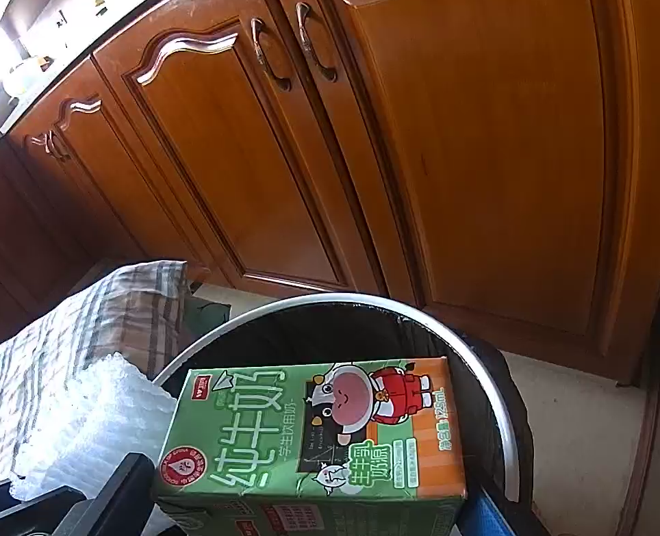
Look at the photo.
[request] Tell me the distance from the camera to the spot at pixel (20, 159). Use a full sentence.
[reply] The spot at pixel (20, 159) sits 1233 mm from the camera.
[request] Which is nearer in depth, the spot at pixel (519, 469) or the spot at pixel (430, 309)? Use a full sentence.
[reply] Between the spot at pixel (519, 469) and the spot at pixel (430, 309), the one more in the foreground is the spot at pixel (519, 469).
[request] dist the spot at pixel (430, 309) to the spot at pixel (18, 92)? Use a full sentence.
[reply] The Euclidean distance from the spot at pixel (430, 309) to the spot at pixel (18, 92) measures 1583 mm.
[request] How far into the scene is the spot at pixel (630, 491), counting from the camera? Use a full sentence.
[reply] The distance from the camera to the spot at pixel (630, 491) is 453 mm.
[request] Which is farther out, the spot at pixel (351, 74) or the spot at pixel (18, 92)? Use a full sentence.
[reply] Seen from the camera, of the spot at pixel (351, 74) and the spot at pixel (18, 92) the further one is the spot at pixel (18, 92).
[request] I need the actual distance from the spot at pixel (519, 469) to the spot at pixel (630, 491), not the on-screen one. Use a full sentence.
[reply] In the real scene, the spot at pixel (519, 469) and the spot at pixel (630, 491) are separated by 577 mm, point to point.
